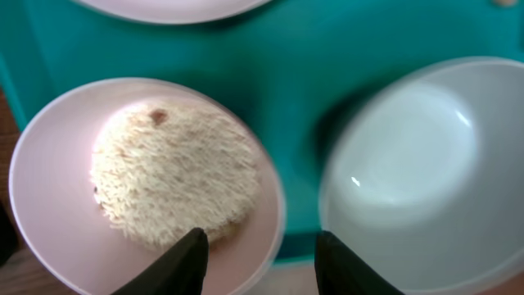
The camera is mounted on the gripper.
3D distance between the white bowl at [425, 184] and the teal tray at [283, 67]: 12 centimetres
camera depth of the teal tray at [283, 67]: 15 centimetres
